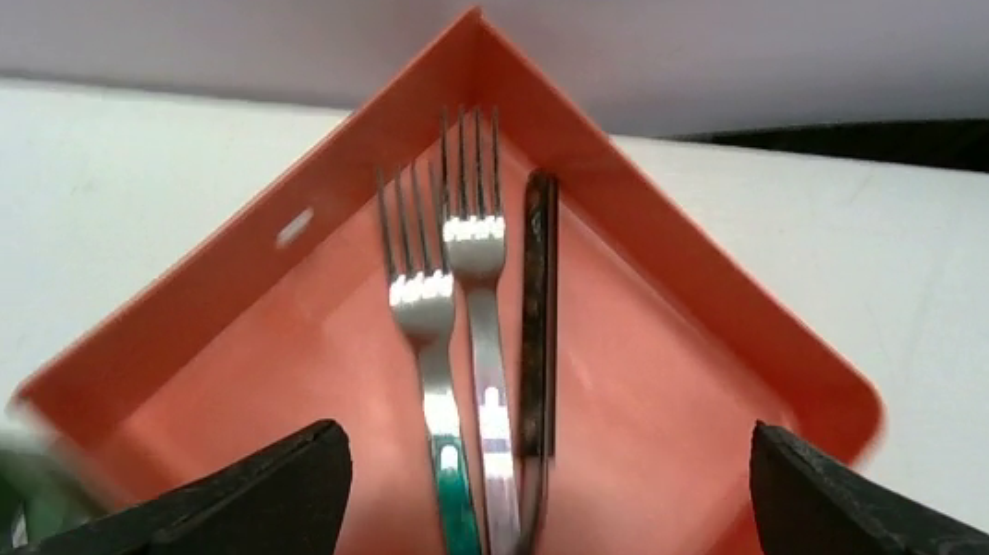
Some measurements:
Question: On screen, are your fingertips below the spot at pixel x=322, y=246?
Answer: yes

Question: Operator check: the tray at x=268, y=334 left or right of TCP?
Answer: left

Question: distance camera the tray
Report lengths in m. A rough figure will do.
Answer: 0.27 meters

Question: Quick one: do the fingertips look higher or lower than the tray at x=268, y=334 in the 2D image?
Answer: lower

